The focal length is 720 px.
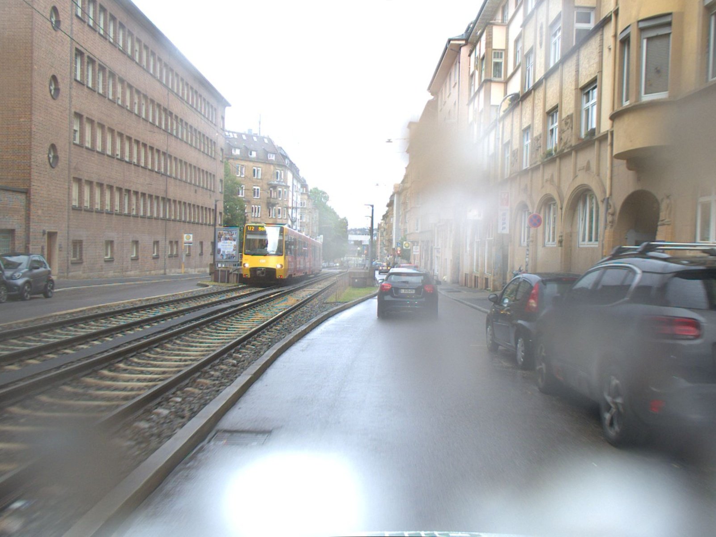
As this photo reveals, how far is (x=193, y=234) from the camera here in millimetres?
63338

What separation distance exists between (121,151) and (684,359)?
154ft

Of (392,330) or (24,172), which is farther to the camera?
(24,172)

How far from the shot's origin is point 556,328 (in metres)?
8.71

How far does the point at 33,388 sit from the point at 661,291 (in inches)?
270

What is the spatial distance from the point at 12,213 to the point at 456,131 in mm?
34297

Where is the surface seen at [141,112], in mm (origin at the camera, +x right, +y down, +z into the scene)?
(-15250, -10469, 51503)

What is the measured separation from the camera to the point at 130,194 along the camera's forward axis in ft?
164

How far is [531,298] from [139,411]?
6.24 m

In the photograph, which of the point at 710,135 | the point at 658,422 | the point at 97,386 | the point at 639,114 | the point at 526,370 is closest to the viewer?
the point at 658,422

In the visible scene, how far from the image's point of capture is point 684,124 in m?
15.7

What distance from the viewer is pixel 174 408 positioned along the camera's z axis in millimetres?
7813

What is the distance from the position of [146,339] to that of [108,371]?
13.2 ft

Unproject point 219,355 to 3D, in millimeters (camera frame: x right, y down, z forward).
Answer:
(-2156, 1304, 11371)

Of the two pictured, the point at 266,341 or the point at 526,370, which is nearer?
the point at 526,370

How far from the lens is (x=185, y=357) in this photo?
1230cm

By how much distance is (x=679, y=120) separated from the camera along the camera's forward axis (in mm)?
15290

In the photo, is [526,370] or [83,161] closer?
[526,370]

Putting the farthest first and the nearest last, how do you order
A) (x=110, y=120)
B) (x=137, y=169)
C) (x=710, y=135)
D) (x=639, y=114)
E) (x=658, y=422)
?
1. (x=137, y=169)
2. (x=110, y=120)
3. (x=639, y=114)
4. (x=710, y=135)
5. (x=658, y=422)

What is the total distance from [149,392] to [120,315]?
11597mm

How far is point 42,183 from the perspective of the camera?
3622 centimetres

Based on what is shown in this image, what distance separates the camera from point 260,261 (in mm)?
42596

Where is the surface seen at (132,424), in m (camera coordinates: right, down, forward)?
(-2.15, 1.42, 7.00)
